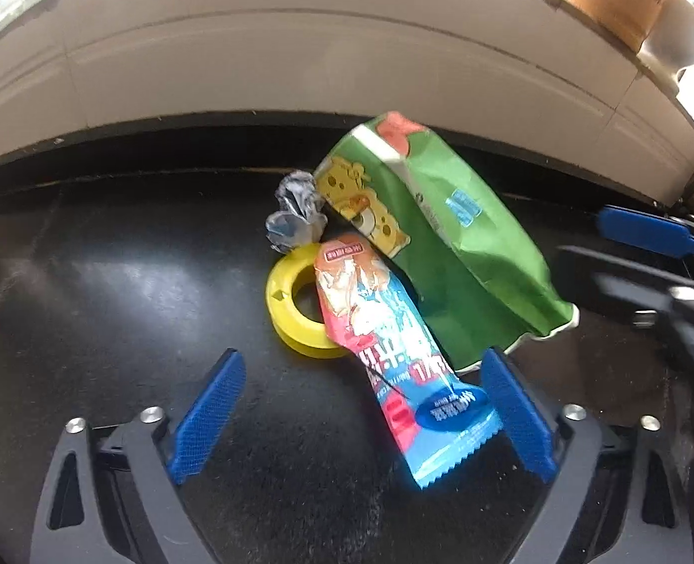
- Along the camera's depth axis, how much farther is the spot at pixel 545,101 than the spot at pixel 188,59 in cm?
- 3.0 cm
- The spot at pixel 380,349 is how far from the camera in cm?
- 12.4 cm
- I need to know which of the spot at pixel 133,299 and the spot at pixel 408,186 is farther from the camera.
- the spot at pixel 133,299
